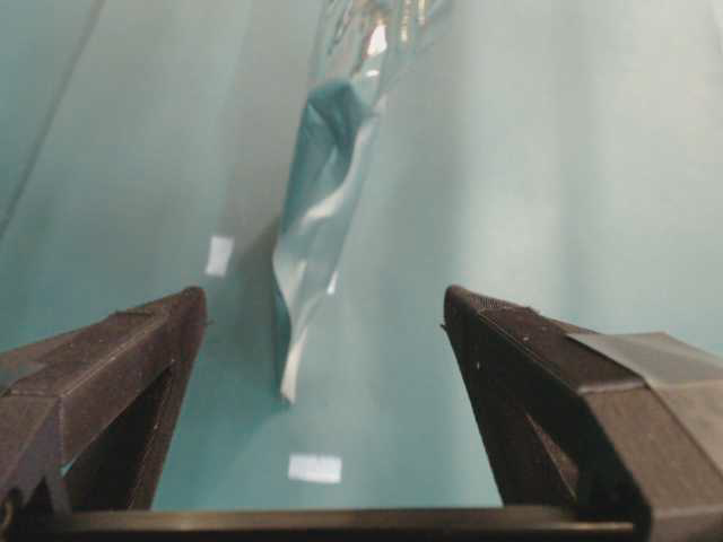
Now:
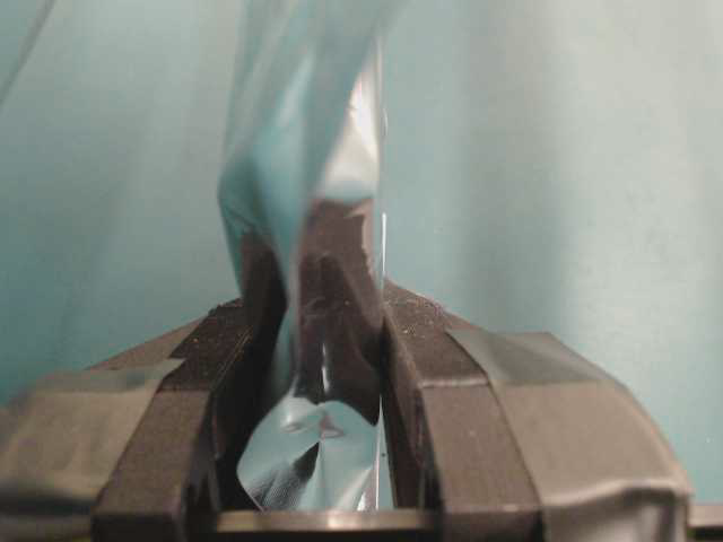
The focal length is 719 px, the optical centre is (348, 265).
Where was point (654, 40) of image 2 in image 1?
[523, 91]
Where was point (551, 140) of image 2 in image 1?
[451, 151]
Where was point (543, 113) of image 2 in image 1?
[448, 134]
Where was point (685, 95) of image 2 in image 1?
[538, 127]
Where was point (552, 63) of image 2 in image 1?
[456, 103]
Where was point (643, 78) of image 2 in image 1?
[513, 115]
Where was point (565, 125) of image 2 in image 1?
[461, 142]
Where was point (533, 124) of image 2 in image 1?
[441, 140]
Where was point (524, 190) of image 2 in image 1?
[432, 180]
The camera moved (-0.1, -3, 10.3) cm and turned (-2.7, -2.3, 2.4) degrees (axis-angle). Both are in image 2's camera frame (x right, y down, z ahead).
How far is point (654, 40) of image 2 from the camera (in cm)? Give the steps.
In image 1: (523, 91)
Lens distortion: small
Corrected for the turn = (523, 91) rotated by (2.7, 2.3, -2.4) degrees = (548, 45)
Disparity in x = 548 - 654 = -106 px
Pixels from centre = 548 - 348 = 200 px
Depth = (focal length * move right - pixels from centre * move ahead) / disparity = (719 * (-0.1) - 200 * 10.3) / (-106) = (-71.9 - 2060) / (-106) = -2131.9 / (-106) = 20.1 cm
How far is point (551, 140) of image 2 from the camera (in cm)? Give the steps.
In image 1: (451, 151)
Lens distortion: small
Corrected for the turn = (451, 151) rotated by (2.7, 2.3, -2.4) degrees = (476, 110)
Disparity in x = 476 - 551 = -75 px
Pixels from centre = 476 - 348 = 128 px
Depth = (focal length * move right - pixels from centre * move ahead) / disparity = (719 * (-0.1) - 128 * 10.3) / (-75) = (-71.9 - 1318.4) / (-75) = -1390.3 / (-75) = 18.5 cm
